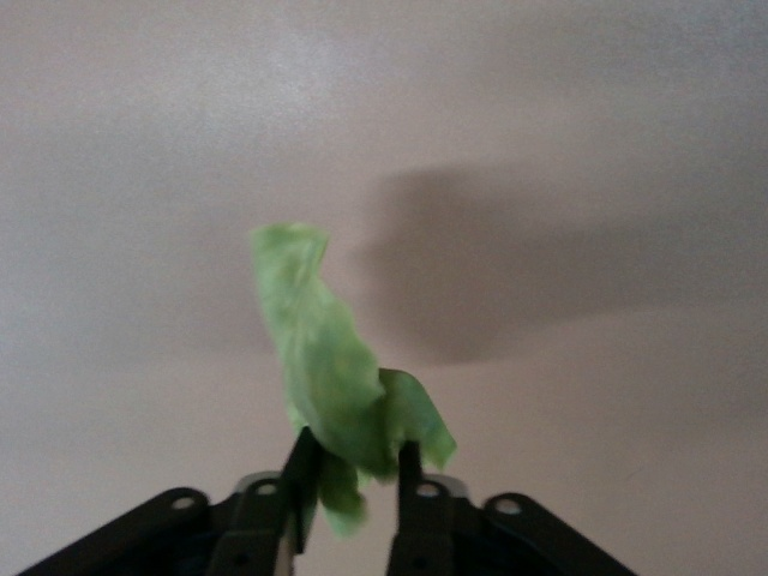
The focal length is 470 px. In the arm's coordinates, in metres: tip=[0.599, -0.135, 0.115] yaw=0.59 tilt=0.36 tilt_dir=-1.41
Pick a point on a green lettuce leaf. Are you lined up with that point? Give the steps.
Green lettuce leaf: pixel (330, 373)
Where the gripper would land: (358, 469)
Offset right in the image ≈ -0.008 m
Offset up in the image ≈ 0.038 m
Image right, in the arm's axes = (cos(yaw), sin(yaw)) = (cos(0.59), sin(0.59)) = (0.831, 0.556)
Image up, in the arm's axes = (-sin(yaw), cos(yaw)) = (-0.556, 0.831)
Move = offset right * image right + offset up * image up = -0.008 * (0.831, 0.556) + 0.038 * (-0.556, 0.831) = (-0.028, 0.027) m
Goal = tip + move = (0.599, -0.135) + (-0.028, 0.027) = (0.571, -0.108) m
Length of the move = sqrt((-0.028)^2 + 0.027^2) = 0.039 m
Lined up (within 0.02 m)? 0.039 >= 0.02, so no
